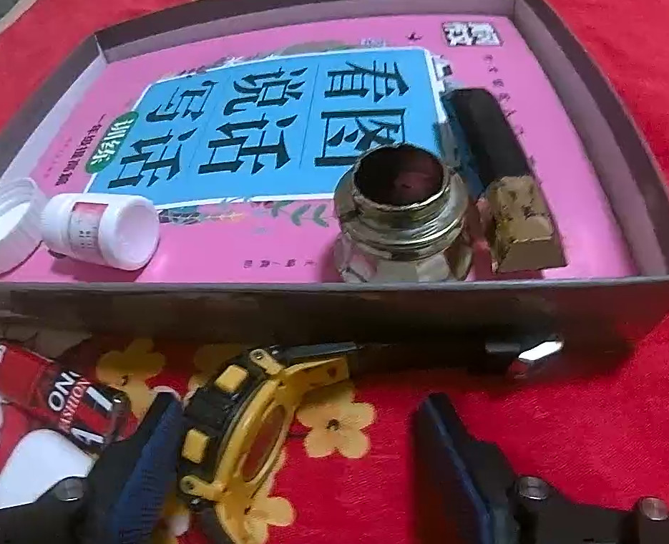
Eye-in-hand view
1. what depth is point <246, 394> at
10.1 centimetres or so.
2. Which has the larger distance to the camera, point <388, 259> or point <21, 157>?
That's point <21, 157>.
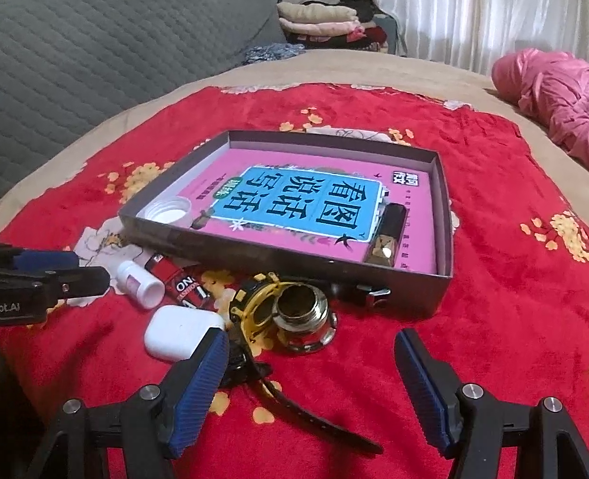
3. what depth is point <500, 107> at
68.8 centimetres or so.
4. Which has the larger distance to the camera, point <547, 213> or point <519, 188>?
That's point <519, 188>.
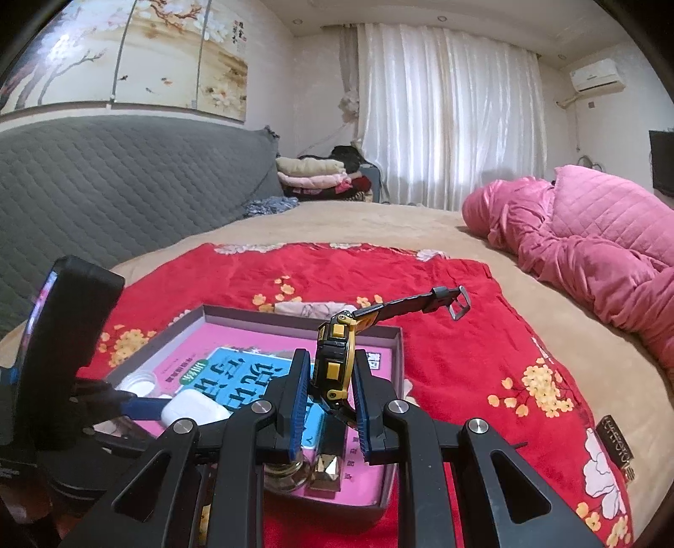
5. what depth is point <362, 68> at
204.5 centimetres or so.
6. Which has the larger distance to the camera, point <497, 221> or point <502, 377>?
That's point <497, 221>.
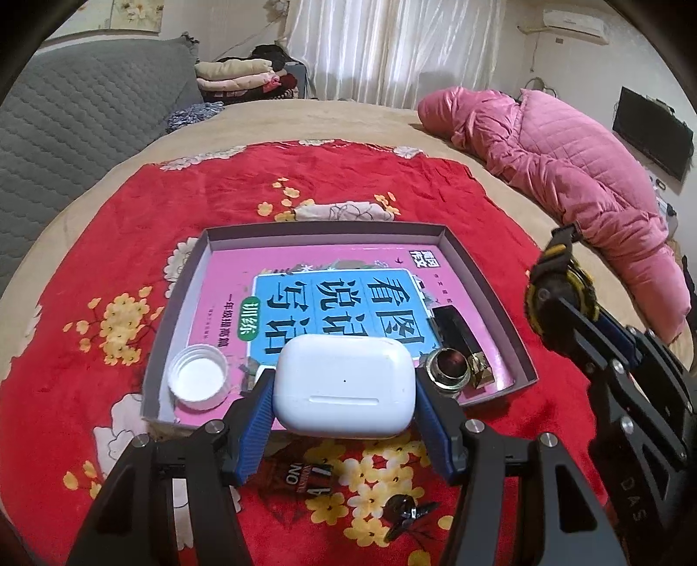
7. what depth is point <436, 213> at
39.9 centimetres or so.
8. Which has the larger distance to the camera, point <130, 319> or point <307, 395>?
That's point <130, 319>.
